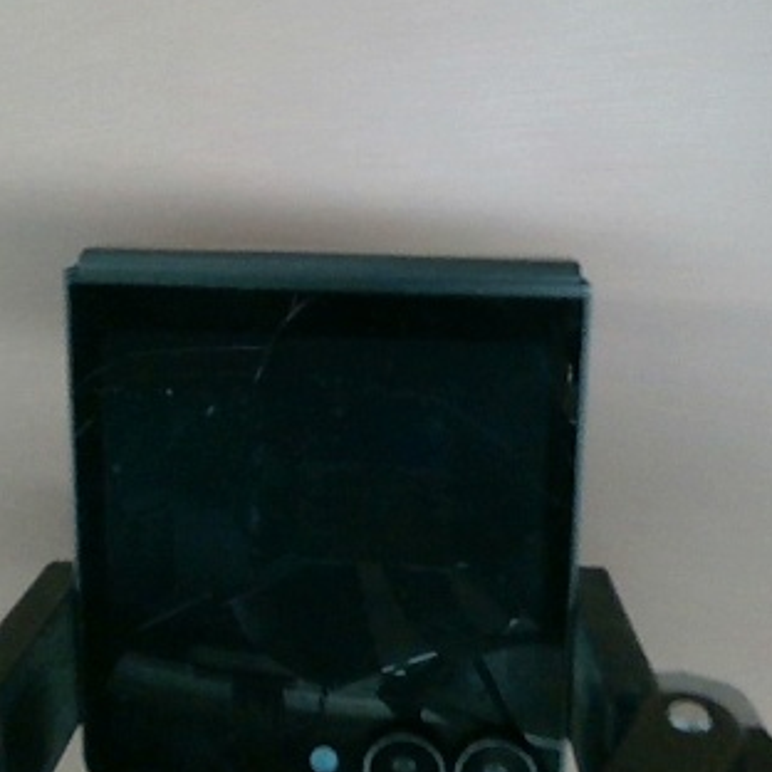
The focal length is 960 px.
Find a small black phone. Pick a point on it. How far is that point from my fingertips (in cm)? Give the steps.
Where the fingertips would meet: pixel (334, 600), depth ≈ 16.4 cm
Small black phone: pixel (327, 444), depth ≈ 13.4 cm
Forward = object depth - fingertip depth = 13.4 - 16.4 = -3.0 cm
Right of the fingertips ≈ 0.1 cm
Down from the fingertips ≈ -3.3 cm
Straight-line distance = sqrt(forward^2 + right^2 + down^2) = sqrt((-3.0)^2 + 0.1^2 + (-3.3)^2) = 4.5 cm
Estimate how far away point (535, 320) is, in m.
0.131
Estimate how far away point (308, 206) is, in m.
0.226
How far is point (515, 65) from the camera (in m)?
0.222
